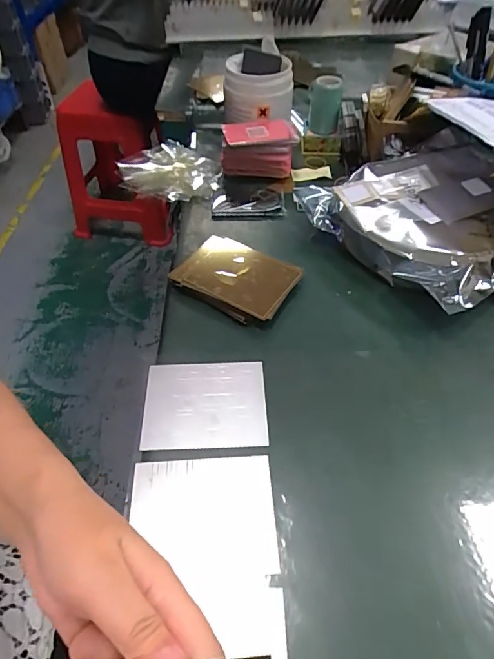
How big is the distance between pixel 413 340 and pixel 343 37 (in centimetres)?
77.2

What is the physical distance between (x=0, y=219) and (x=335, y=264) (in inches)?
70.73

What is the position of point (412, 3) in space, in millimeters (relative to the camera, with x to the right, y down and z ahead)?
(324, -638, 833)

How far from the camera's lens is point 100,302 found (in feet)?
4.789

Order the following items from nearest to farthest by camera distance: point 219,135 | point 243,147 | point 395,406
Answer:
point 395,406, point 243,147, point 219,135

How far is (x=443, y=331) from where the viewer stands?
405 mm

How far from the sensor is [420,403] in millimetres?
353

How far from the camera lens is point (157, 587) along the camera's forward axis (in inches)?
8.06

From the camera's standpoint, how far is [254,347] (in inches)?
15.25

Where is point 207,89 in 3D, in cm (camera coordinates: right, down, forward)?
(-6.9, -41.8, 74.4)

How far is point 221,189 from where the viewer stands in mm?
573

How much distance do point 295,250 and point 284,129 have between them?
0.597ft

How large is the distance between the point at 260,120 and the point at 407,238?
273 millimetres

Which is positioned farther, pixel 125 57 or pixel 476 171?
pixel 125 57

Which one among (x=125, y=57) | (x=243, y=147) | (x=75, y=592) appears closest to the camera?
(x=75, y=592)

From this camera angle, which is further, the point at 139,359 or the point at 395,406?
the point at 139,359

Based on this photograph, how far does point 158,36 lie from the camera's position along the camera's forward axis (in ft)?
3.729

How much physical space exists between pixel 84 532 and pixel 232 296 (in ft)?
0.840

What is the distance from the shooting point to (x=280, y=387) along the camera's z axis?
0.364 m

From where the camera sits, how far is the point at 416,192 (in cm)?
47.4

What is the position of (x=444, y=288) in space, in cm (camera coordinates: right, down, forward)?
(19.0, -4.0, 41.1)

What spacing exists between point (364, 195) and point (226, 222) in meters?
0.164

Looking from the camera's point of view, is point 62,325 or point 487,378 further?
point 62,325
